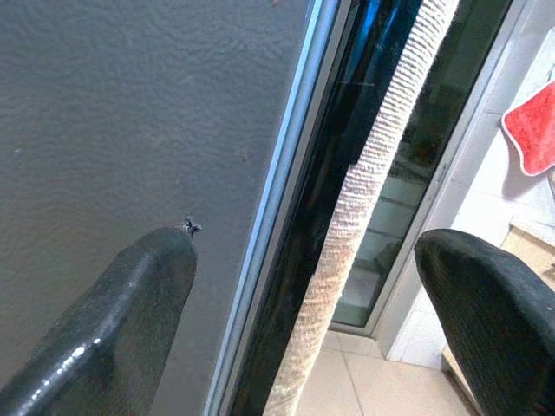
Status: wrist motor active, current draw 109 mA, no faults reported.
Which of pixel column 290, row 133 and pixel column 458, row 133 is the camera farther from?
It would be pixel column 458, row 133.
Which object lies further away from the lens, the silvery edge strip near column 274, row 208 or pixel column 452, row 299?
It would be the silvery edge strip near column 274, row 208.
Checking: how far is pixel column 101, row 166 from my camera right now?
It's roughly 111 millimetres from the lens.
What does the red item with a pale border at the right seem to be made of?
Soft fabric
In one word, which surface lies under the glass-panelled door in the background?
Floor
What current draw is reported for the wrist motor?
The reported current draw of the wrist motor is 109 mA.
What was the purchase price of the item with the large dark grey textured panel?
The price cannot be determined from the photo.
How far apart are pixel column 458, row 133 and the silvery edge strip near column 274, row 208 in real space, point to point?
That's roughly 1203 millimetres.
